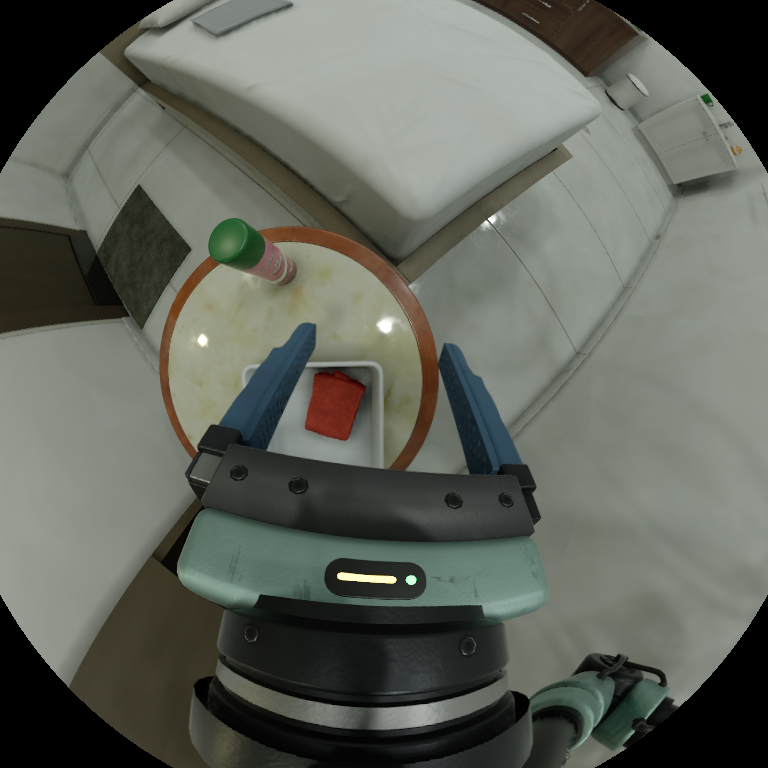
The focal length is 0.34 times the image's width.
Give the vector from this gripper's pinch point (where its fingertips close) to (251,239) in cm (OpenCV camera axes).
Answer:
(-14.2, -13.3, 6.8)

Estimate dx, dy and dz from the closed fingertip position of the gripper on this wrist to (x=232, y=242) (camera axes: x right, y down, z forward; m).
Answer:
(-0.161, -0.128, 0.058)

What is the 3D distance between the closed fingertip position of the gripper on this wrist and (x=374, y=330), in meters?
0.312

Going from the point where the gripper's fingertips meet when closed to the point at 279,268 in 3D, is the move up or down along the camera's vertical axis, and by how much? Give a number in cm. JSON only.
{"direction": "up", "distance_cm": 14.8}

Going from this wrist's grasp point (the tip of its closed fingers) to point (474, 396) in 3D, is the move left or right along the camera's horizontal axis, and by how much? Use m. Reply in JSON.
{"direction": "right", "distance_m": 0.045}

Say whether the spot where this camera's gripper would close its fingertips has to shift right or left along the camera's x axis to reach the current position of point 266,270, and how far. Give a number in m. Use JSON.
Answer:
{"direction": "left", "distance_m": 0.159}

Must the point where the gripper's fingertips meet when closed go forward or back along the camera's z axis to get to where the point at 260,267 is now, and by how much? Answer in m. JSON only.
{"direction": "forward", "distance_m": 0.129}

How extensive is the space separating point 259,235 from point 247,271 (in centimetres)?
5.3

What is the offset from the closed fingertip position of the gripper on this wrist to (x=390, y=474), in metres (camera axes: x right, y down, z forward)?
(0.005, 0.048, -0.104)

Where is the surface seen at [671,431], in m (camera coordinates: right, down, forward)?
(0.884, 0.146, 0.452)

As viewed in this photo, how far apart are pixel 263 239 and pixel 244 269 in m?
0.044

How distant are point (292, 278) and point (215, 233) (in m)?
0.212

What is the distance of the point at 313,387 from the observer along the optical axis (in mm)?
468

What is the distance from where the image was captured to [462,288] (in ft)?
3.250

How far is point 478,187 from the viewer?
0.420 metres

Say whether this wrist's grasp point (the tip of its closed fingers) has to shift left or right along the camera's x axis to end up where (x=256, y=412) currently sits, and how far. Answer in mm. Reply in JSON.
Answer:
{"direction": "left", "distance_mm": 42}

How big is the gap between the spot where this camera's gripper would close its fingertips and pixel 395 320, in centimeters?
31.6

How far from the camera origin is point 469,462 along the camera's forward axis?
0.102m

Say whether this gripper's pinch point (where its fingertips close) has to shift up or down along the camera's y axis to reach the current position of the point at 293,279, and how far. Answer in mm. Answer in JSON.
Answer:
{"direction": "up", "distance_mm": 164}

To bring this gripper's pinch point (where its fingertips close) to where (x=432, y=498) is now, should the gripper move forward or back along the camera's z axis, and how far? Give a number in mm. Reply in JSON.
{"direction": "back", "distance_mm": 108}
